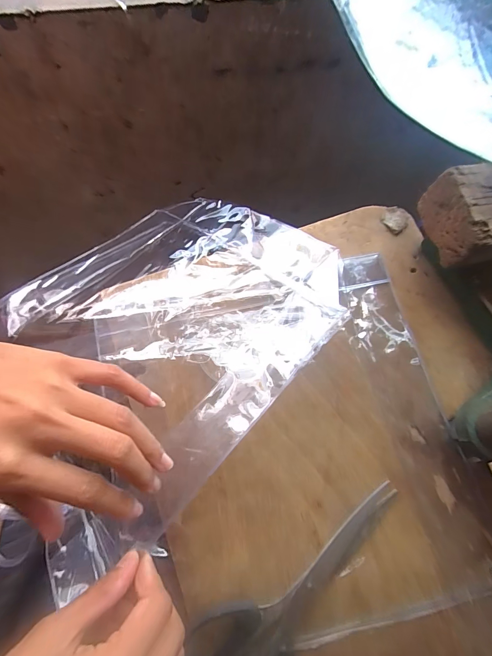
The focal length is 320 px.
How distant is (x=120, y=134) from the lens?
421mm

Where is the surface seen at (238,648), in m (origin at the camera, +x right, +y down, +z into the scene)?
(-0.005, 0.218, 0.221)

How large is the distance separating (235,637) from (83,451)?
0.601 feet

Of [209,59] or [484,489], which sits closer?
[484,489]

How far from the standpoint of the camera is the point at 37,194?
490mm

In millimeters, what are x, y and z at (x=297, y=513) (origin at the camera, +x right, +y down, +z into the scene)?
(40, 143, 250)

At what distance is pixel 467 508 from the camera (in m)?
0.249

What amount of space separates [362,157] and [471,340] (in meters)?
0.310

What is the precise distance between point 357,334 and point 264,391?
0.104 meters

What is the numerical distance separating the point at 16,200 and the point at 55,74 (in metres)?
0.222

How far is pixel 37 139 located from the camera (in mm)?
410

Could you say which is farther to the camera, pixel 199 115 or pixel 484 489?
pixel 199 115

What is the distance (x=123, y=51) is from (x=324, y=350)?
0.369m

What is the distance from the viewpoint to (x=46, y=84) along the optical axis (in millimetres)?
355

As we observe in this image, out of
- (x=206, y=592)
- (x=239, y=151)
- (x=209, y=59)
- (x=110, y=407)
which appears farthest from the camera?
(x=239, y=151)

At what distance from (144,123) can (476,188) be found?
382 millimetres

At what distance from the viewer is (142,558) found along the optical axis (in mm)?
200

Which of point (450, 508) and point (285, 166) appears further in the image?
point (285, 166)

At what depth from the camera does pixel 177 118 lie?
0.417 m

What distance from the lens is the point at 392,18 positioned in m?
0.320

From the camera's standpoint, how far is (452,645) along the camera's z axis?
223mm

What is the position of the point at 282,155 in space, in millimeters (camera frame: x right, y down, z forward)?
(53, -253, 476)

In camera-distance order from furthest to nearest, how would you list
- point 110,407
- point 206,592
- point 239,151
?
point 239,151 > point 206,592 > point 110,407
